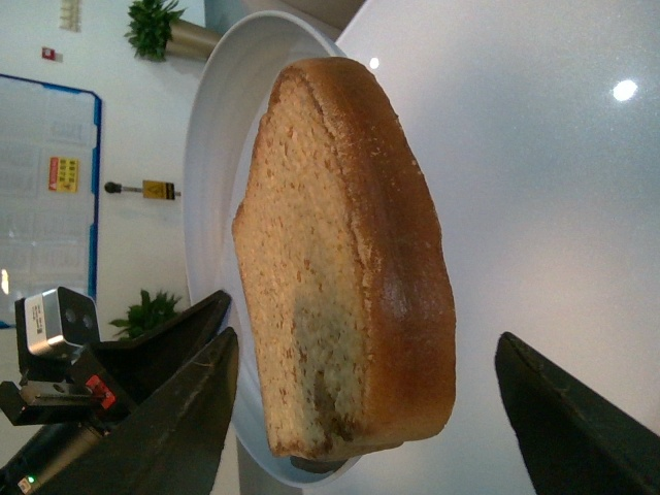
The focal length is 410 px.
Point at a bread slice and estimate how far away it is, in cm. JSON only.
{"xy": [344, 277], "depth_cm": 8.2}
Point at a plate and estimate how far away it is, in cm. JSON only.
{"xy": [243, 66], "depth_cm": 20.3}
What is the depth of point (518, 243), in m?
0.41
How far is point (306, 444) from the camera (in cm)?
11.8
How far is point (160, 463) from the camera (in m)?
0.07
